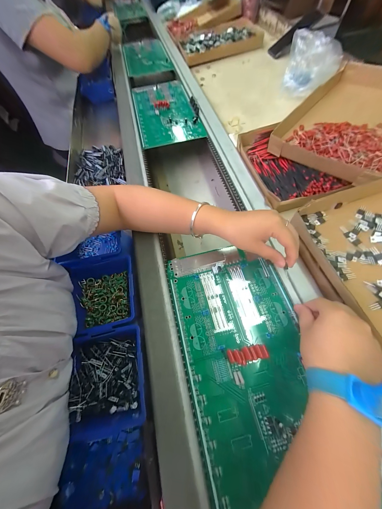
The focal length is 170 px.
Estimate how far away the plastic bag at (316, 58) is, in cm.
46.0
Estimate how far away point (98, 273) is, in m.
0.282
